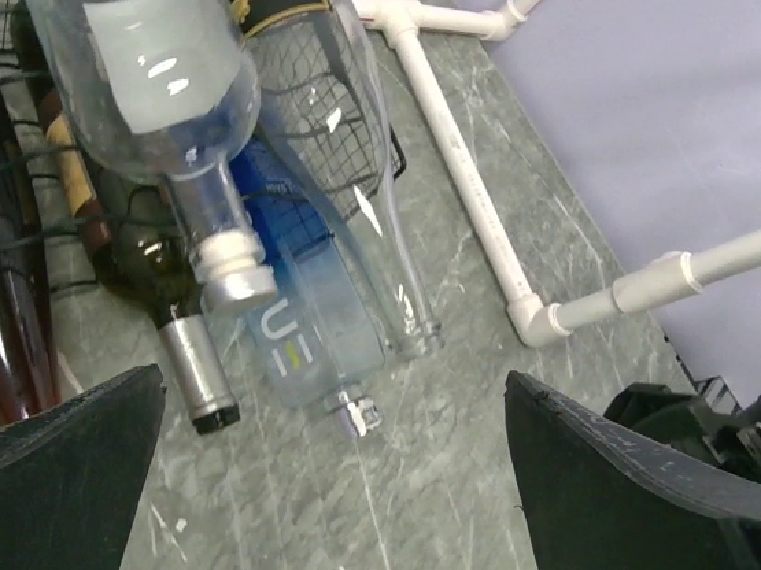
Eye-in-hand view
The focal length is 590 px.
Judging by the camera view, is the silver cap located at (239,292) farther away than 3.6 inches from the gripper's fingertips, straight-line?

yes

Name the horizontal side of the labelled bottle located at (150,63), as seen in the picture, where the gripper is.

right

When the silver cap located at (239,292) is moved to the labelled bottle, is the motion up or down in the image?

up

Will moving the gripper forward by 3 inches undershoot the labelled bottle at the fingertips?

yes

